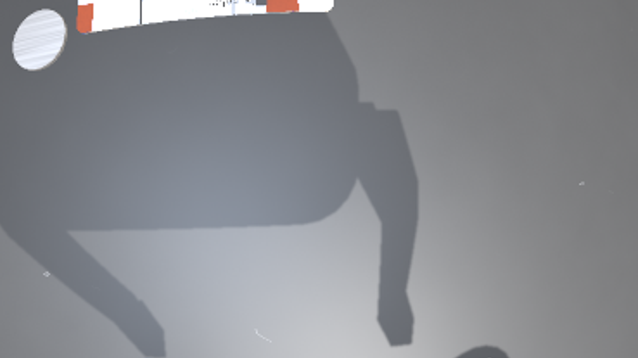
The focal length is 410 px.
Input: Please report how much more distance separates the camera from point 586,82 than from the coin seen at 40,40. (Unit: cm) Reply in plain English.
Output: It's 3.0 cm deeper.
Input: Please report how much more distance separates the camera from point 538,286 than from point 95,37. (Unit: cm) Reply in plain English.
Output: It's 2.1 cm deeper.
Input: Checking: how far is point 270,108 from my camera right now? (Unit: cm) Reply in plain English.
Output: 12.2 cm.
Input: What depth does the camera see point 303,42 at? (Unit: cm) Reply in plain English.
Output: Roughly 12.3 cm.
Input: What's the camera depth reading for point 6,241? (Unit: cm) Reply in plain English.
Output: The depth is 10.9 cm.
